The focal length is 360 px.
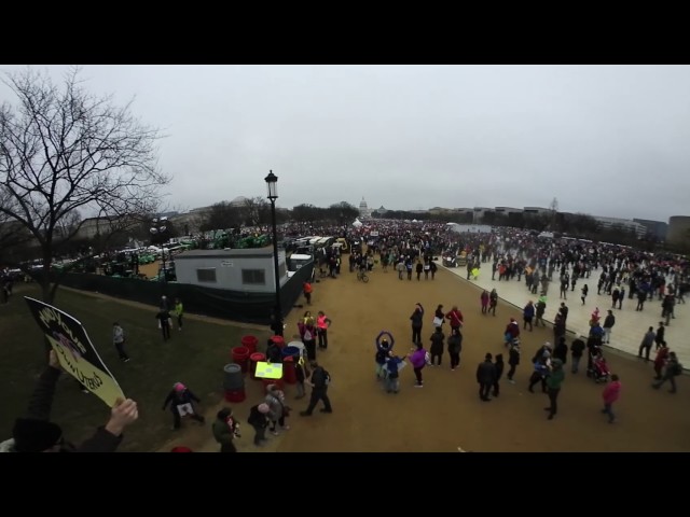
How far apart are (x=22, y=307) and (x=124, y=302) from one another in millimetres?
3942

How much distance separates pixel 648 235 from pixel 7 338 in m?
73.2

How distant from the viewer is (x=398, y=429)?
8281 mm

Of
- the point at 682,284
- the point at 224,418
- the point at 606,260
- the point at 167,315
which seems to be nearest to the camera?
the point at 224,418

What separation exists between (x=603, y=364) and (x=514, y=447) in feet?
16.9

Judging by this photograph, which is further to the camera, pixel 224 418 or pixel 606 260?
pixel 606 260

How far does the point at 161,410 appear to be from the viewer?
8969 millimetres

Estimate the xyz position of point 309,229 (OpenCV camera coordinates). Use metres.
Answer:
(-6.59, -5.37, 66.88)

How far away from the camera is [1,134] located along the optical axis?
9172mm

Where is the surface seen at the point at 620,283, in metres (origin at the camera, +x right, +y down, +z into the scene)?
(18.82, 1.73, 24.31)

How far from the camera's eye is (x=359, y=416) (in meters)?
8.80

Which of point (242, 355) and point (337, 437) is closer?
point (337, 437)

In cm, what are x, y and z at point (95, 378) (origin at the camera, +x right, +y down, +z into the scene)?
(-197, 95, 281)

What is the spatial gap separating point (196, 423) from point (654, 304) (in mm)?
24357

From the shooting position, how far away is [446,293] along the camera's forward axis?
21.8 m

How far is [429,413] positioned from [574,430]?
328 cm

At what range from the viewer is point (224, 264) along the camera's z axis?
1664 centimetres

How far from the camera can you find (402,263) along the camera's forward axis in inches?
1043

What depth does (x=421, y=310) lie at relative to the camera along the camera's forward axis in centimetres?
1337

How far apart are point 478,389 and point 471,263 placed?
63.2 ft

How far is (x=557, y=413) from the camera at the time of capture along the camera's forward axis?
900 cm

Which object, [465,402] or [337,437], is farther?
[465,402]

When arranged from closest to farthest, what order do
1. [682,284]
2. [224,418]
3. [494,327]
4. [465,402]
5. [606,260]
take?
[224,418]
[465,402]
[494,327]
[682,284]
[606,260]
